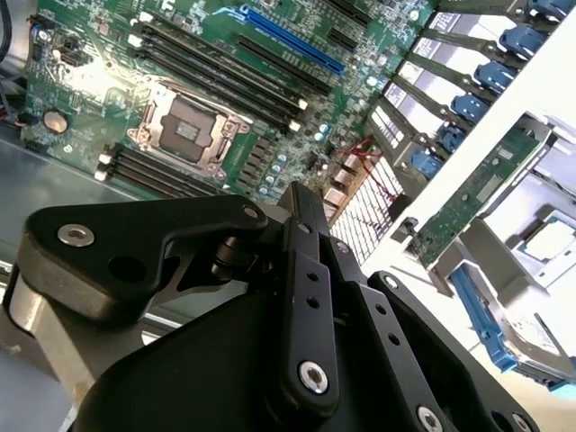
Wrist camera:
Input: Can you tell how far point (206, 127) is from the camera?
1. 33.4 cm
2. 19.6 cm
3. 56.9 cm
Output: 1
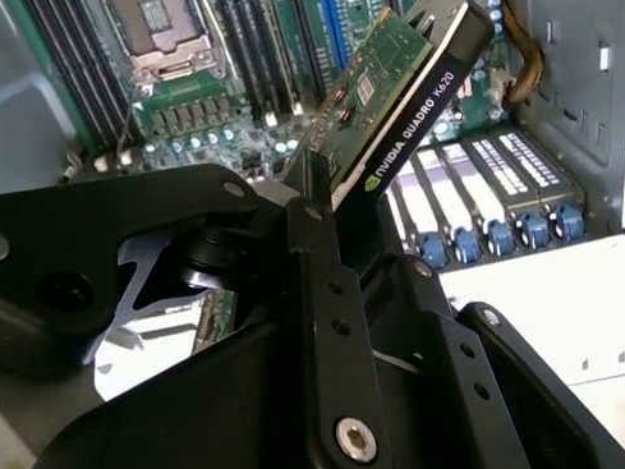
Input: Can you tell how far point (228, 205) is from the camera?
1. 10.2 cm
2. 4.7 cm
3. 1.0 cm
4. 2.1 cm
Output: 1
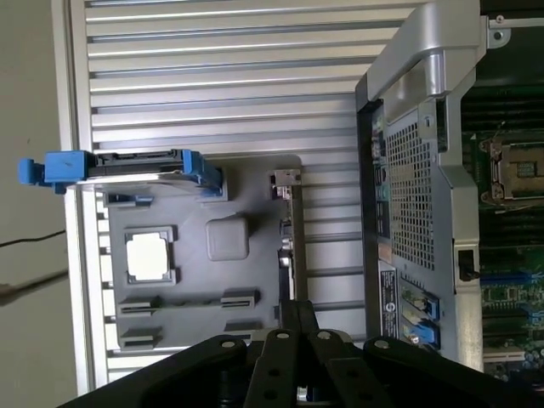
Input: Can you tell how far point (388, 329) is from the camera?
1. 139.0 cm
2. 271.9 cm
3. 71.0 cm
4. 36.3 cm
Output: 4
